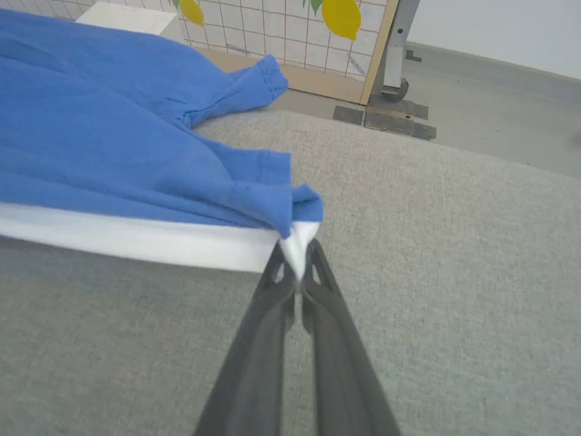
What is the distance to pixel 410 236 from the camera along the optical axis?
185 mm

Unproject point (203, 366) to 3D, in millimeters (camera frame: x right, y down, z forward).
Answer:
(-42, 72, 143)

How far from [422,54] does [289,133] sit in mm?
733

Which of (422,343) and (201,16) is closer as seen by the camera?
(422,343)

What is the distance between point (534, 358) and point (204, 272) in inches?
7.10

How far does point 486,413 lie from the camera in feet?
0.458

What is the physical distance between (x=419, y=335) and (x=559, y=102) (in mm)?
926

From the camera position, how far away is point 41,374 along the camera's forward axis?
0.452 ft

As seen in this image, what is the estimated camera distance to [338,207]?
7.57 inches

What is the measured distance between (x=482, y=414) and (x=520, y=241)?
10.8cm

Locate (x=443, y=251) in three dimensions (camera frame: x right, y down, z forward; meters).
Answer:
(0.093, 0.020, 0.181)

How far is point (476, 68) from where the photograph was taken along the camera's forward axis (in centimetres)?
76.2

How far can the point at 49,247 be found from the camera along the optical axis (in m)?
0.168

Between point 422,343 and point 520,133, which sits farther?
point 520,133

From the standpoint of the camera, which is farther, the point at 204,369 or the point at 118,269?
the point at 118,269

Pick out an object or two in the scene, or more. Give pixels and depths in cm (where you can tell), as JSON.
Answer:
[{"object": "white gridded panel", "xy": [274, 37], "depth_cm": 65.6}, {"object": "tabletop", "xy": [475, 273], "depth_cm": 17.5}, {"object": "metal leg", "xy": [392, 55]}]

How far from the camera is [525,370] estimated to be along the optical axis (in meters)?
0.150

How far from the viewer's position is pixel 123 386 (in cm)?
13.7
